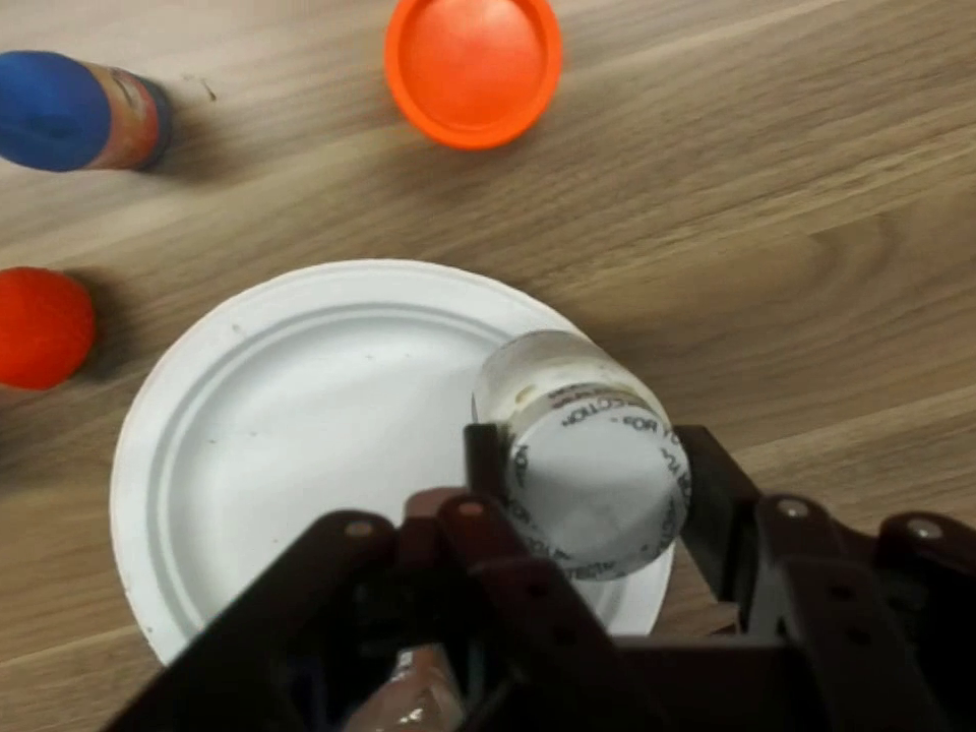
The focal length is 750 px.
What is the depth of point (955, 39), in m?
0.260
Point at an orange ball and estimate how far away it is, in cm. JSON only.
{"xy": [21, 328], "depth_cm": 24.7}
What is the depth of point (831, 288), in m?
0.283
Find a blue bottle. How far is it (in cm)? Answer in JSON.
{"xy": [44, 113], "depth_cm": 19.5}
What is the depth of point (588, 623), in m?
0.091
